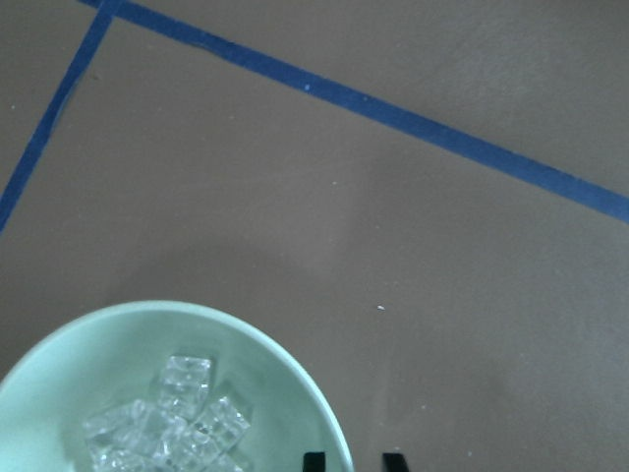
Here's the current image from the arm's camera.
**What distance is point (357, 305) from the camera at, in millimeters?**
200 millimeters

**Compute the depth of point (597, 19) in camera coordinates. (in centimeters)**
20.3 centimeters

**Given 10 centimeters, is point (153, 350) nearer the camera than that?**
No

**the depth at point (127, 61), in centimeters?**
22.6 centimeters

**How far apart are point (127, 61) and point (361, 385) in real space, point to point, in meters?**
0.192 meters

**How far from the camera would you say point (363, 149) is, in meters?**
0.208 meters

